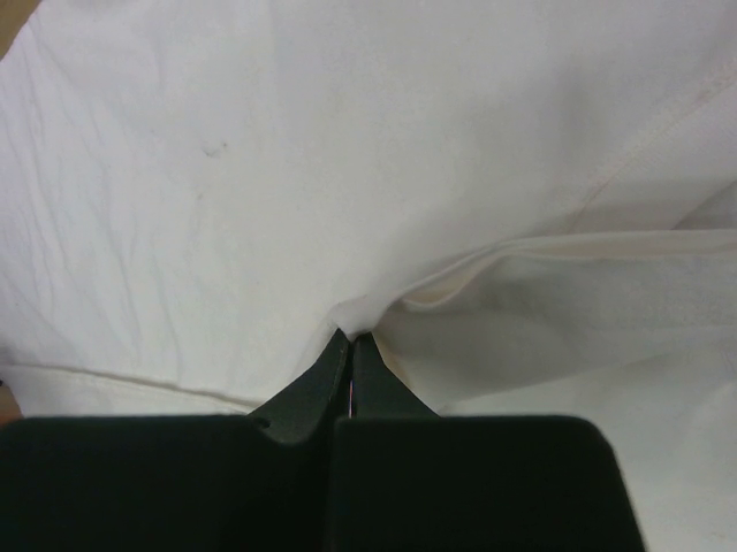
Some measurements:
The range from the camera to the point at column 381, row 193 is 6.9 in.
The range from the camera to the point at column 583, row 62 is 5.0 in.
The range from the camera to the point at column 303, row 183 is 7.6 in.
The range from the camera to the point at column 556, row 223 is 5.7 in.
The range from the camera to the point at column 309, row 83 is 7.0 in.
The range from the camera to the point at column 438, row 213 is 6.5 in.
